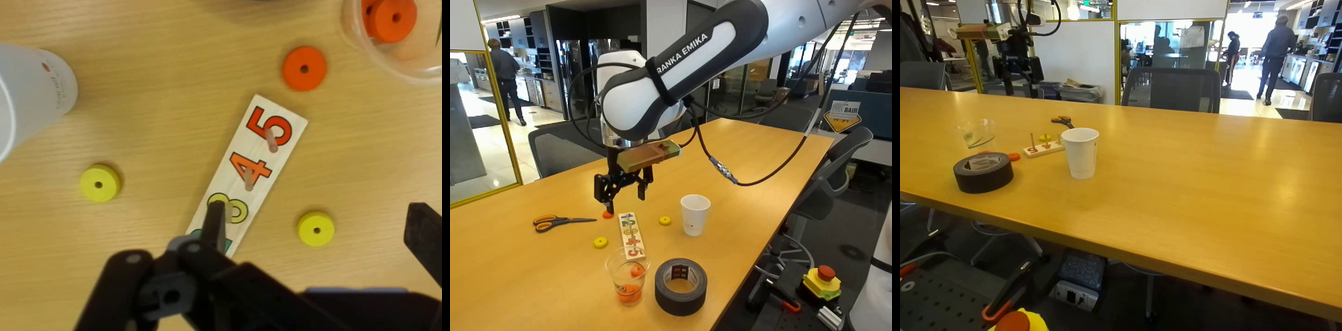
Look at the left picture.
1. Determine whether the orange token at [304, 80] is wider than 20 mm. Return JSON.
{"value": true}
2. Estimate the distance between the camera and the orange token at [304, 80]. [millimeters] Return JSON.
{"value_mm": 291}
3. Out of the yellow token at [316, 229] and the white cup at [44, 97], which is closer in? Return JSON.
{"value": "white cup"}
